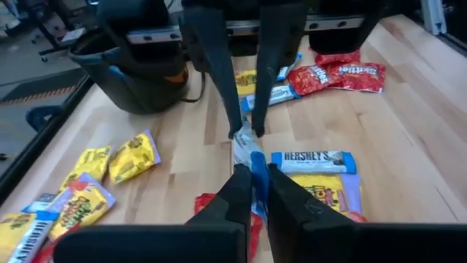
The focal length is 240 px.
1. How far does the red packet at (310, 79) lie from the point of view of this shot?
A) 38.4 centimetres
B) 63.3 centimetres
A
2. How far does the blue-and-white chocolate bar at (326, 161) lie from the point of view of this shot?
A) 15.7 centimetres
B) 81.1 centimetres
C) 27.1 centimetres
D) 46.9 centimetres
C
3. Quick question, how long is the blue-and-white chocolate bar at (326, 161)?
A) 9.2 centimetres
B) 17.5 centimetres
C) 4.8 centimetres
A
